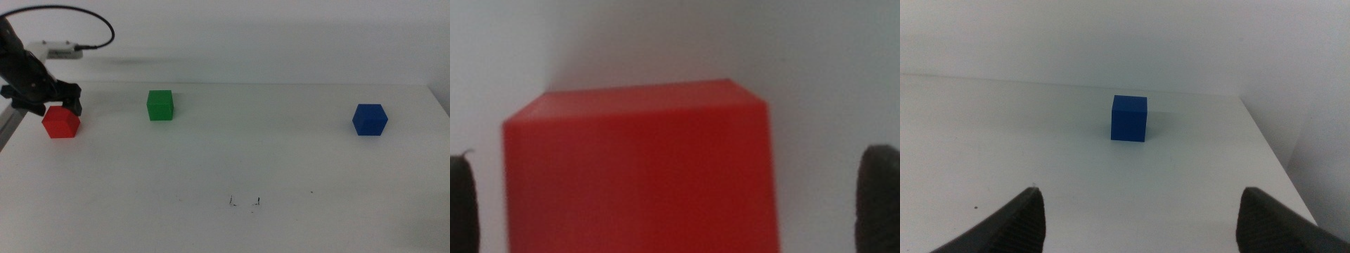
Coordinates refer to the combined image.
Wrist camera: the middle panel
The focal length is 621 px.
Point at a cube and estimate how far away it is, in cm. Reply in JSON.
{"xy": [637, 192], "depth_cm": 12.1}
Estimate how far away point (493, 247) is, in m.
0.168
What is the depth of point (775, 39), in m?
0.169
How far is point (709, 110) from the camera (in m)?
0.124
